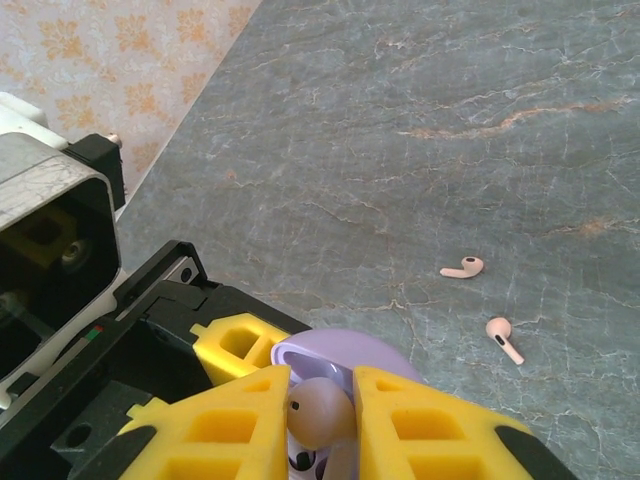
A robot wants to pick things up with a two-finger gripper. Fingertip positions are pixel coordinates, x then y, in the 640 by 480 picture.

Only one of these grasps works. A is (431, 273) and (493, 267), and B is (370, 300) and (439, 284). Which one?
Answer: A

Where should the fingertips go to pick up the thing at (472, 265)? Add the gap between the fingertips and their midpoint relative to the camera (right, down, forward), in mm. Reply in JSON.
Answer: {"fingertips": [[433, 276], [492, 265]], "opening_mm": 44, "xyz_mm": [106, 27, 300]}

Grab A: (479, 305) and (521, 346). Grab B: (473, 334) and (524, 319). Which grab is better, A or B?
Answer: B

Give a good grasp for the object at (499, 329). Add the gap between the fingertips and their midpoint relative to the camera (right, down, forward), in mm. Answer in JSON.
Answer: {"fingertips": [[475, 343], [529, 333]], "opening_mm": 35, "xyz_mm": [124, 70, 270]}

